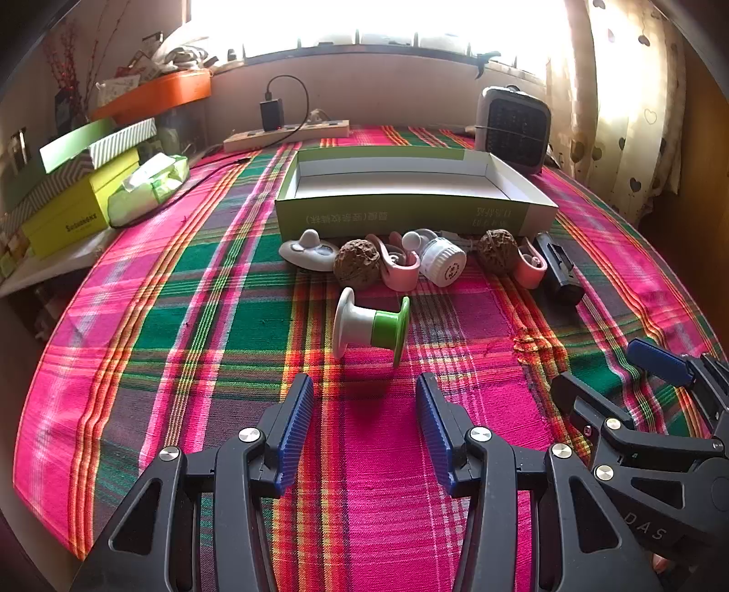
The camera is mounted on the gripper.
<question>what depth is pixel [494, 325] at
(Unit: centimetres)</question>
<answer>15.1 cm</answer>
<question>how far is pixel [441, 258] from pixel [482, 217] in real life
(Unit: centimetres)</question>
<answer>8.1 cm</answer>
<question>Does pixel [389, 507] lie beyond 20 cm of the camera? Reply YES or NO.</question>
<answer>NO</answer>
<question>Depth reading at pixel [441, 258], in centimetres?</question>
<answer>15.5 cm</answer>
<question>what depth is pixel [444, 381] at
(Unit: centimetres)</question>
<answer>12.7 cm</answer>
